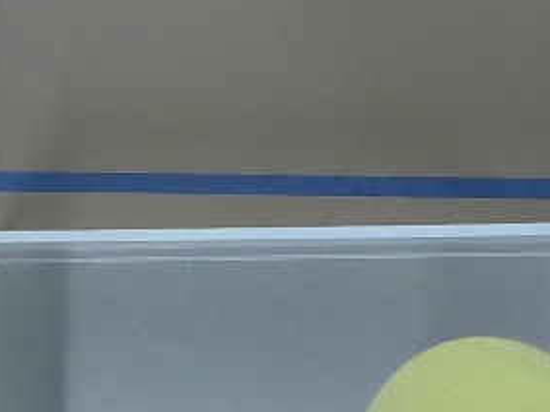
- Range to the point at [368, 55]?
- 44.1 cm
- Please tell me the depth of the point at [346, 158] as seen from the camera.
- 44.2 cm
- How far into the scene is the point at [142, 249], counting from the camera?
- 44.7 cm
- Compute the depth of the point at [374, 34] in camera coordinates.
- 44.1 cm
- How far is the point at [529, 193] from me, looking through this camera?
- 43.5 cm
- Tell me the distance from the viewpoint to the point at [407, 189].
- 43.9 cm
